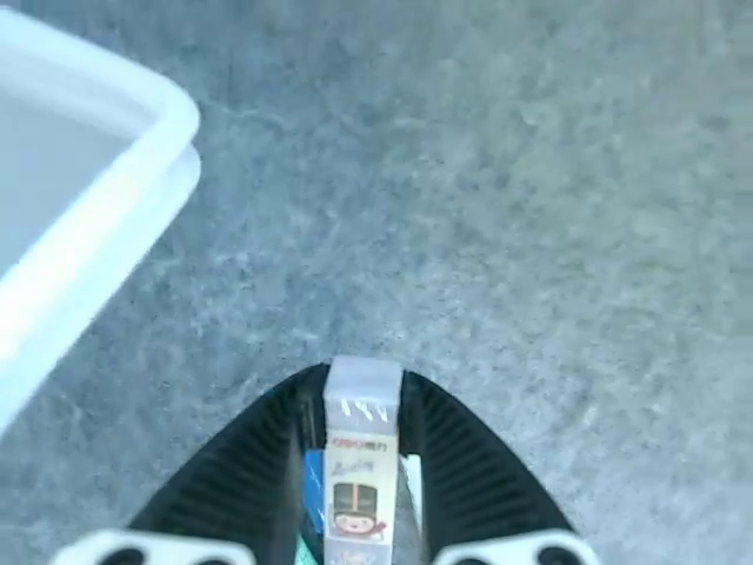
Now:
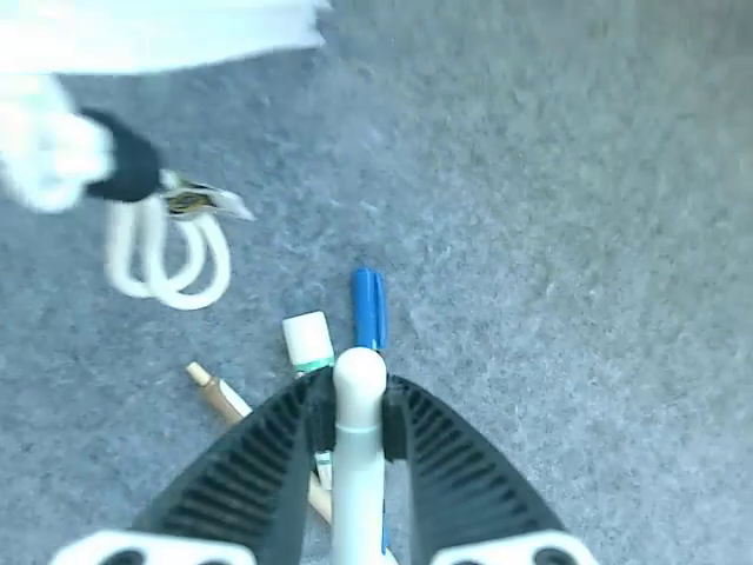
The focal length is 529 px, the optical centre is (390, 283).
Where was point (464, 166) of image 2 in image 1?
[443, 247]
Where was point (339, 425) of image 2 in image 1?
moved
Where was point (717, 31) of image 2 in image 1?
out of view
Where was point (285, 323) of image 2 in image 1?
hidden
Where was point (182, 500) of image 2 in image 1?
on the gripper
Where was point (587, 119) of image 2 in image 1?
[647, 135]
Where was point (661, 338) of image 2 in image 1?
out of view
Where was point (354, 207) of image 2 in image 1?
[283, 334]
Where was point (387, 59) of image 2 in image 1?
[299, 89]
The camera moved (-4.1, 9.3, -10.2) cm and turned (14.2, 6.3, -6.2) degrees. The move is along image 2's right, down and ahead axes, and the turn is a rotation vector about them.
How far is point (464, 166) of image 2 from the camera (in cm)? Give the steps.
Same point in image 1: (443, 247)
Lens distortion: small
Without the rotation = (443, 247) rotated by (-14.2, -6.3, 6.2) degrees = (381, 382)
Parallax in y = 382 - 166 = 216 px
Pixels from centre = 382 - 283 = 99 px
Depth = (focal length · move down - pixels from centre · move ahead) / parallax = (529 · 9.3 - 99 · (-10.2)) / 216 = (4919.7 - (-1009.8)) / 216 = 5929.5 / 216 = 27.5 cm
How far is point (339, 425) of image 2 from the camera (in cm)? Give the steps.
Same point in image 1: it moved, so can't triangulate
Depth ≈ 12.4 cm
